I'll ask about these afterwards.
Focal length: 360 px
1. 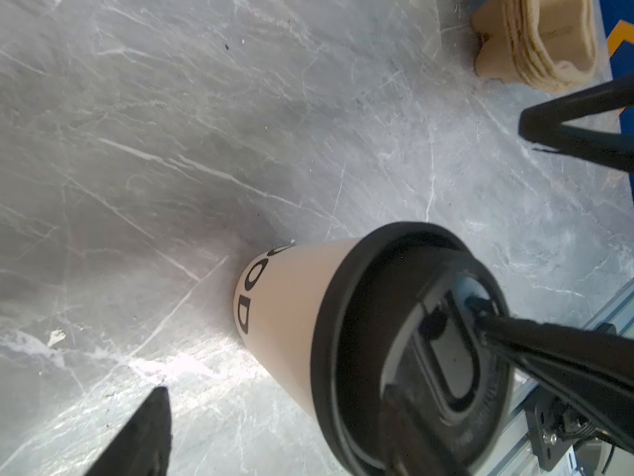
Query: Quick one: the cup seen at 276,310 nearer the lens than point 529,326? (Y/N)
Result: N
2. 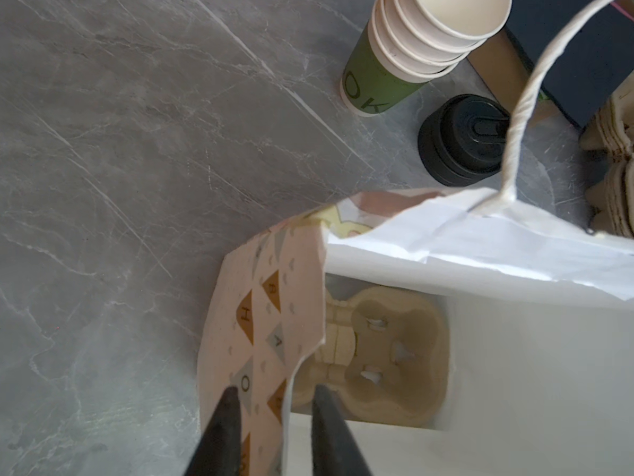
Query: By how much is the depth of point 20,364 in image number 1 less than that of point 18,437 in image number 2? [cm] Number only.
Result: 12.4
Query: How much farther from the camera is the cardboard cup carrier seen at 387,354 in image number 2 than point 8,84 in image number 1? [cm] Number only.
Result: 22.3
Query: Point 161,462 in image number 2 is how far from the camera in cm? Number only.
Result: 31.0
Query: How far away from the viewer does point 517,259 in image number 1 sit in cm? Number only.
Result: 39.1
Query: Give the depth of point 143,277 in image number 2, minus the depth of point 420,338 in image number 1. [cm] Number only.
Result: 19.7
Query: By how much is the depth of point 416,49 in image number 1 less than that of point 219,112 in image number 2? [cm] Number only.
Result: 5.1
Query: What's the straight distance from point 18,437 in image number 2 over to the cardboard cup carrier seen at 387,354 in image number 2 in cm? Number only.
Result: 32.2
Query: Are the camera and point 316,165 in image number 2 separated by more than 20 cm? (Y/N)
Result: Y
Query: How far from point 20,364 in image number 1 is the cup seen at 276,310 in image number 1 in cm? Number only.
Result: 11.9
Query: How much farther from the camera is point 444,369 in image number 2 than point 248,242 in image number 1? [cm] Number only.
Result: 14.2
